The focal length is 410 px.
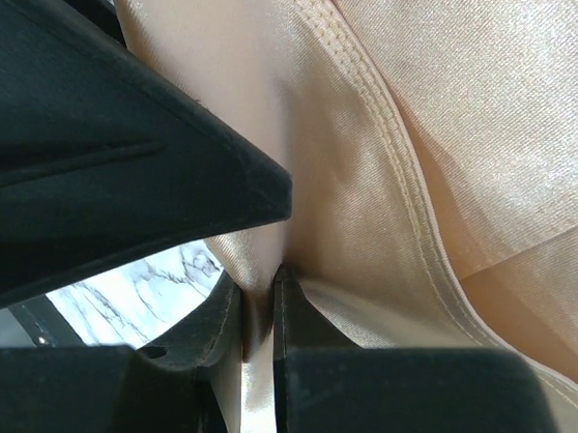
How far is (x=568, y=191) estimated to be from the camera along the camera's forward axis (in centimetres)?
8.7

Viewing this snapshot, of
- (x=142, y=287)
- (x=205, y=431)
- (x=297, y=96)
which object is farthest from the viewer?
(x=142, y=287)

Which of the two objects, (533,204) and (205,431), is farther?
(533,204)

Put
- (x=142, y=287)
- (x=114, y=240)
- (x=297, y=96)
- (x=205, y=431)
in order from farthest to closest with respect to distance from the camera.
(x=142, y=287), (x=297, y=96), (x=114, y=240), (x=205, y=431)

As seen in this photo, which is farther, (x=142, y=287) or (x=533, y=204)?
(x=142, y=287)

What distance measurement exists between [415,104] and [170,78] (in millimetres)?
65

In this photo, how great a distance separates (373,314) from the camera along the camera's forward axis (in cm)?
13.6

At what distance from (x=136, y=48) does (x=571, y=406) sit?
0.144 meters

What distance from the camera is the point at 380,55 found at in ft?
0.326

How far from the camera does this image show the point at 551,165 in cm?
8.8

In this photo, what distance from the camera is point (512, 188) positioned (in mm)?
94

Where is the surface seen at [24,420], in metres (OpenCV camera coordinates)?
(-0.020, 0.015, 0.030)

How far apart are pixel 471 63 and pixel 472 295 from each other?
6.0 centimetres

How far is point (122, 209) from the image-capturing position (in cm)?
8.5

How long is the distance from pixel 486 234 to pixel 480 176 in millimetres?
15

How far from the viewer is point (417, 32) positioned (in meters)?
0.093

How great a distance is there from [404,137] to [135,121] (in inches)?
2.51

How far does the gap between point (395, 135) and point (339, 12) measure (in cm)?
3.3

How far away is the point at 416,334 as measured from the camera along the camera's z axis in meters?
0.129

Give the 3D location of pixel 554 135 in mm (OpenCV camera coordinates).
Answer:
(56, -17, 86)

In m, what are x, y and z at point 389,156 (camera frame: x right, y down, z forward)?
(0.026, -0.016, 0.108)

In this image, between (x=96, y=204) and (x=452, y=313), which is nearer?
(x=96, y=204)

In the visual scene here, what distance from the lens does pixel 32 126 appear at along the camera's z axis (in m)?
0.071
